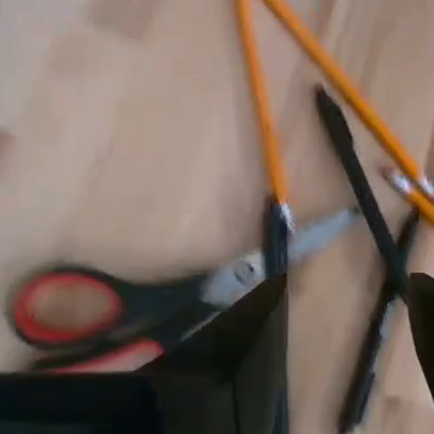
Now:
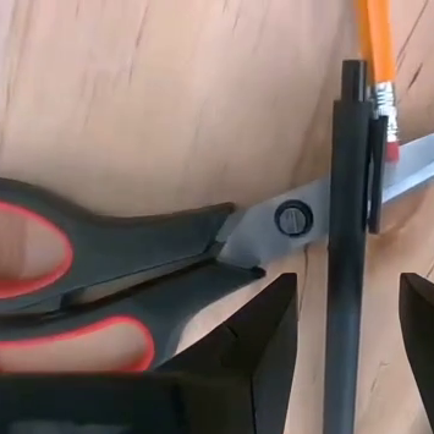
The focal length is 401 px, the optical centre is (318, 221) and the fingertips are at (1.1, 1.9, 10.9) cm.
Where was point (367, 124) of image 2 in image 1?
[278, 222]
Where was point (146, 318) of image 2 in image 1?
[154, 345]
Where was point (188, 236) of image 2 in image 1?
[185, 289]
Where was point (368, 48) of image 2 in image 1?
[274, 188]
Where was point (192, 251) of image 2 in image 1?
[186, 300]
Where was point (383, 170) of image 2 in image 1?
[287, 243]
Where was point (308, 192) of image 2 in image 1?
[251, 256]
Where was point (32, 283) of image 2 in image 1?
[82, 329]
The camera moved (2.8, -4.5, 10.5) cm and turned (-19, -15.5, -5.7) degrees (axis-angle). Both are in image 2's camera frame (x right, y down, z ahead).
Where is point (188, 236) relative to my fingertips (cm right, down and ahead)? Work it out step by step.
Same point in image 1: (185, 289)
Lens distortion: small
With the camera's turn undone = (185, 289) rotated by (19, 15.5, 5.7) degrees = (299, 146)
Shift in x = 299 - 188 = 111 px
Pixels from centre = 299 - 318 = -19 px
Depth = (focal length × move right - pixels from centre × move ahead) / shift = (401 × 2.8 - (-19) × 10.5) / 111 = (1122.8 - (-199.5)) / 111 = 1322.3 / 111 = 11.9 cm
Right of the camera = (x - centre x) × depth / focal length = (188 - 318) × 11.9 / 401 = -3.9 cm
Down from the camera = (y - centre y) × depth / focal length = (236 - 221) × 11.9 / 401 = 0.4 cm
From the fingertips = (right, down, depth) - fingertips = (-3.9, 0.4, 11.9) - (1.1, 1.9, 10.9) = (-5.0, -1.5, 1.0) cm
Would the fingertips close on that exact spot? maybe
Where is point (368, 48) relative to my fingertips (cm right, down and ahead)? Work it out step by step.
Same point in image 1: (274, 188)
Lens distortion: small
With the camera's turn undone = (274, 188) rotated by (19, 15.5, 5.7) degrees = (396, 44)
Shift in x = 396 - 368 = 28 px
Pixels from centre = 396 - 318 = 78 px
Depth = (focal length × move right - pixels from centre × move ahead) / shift = (401 × 2.8 - 78 × 10.5) / 28 = (1122.8 - 819) / 28 = 303.8 / 28 = 10.8 cm
Right of the camera = (x - centre x) × depth / focal length = (368 - 318) × 10.8 / 401 = 1.3 cm
Down from the camera = (y - centre y) × depth / focal length = (48 - 221) × 10.8 / 401 = -4.7 cm
From the fingertips = (right, down, depth) - fingertips = (1.3, -4.7, 10.8) - (1.1, 1.9, 10.9) = (0.2, -6.6, -0.1) cm
Would the fingertips close on that exact spot? no
